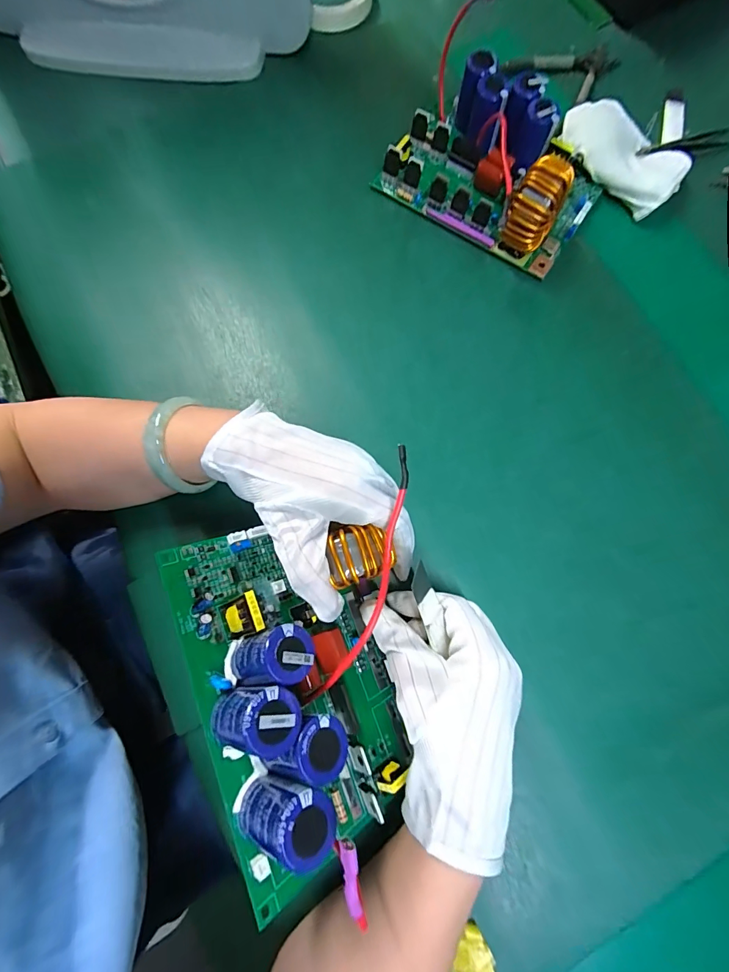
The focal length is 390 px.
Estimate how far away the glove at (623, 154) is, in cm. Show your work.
Endpoints: (575, 106), (671, 198)
Real span ≈ 13.5 cm
Apparent span = sqrt((671 - 575)^2 + (198 - 106)^2) = 133 px
Depth = focal length * real span / apparent span = 390 * 13.5 / 133 = 39.6 cm
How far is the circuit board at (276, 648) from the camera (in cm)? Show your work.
Endpoints: (401, 445), (261, 930)
Real span ≈ 30.4 cm
Apparent span = sqrt((401 - 261)^2 + (930 - 445)^2) = 505 px
Depth = focal length * real span / apparent span = 390 * 30.4 / 505 = 23.5 cm
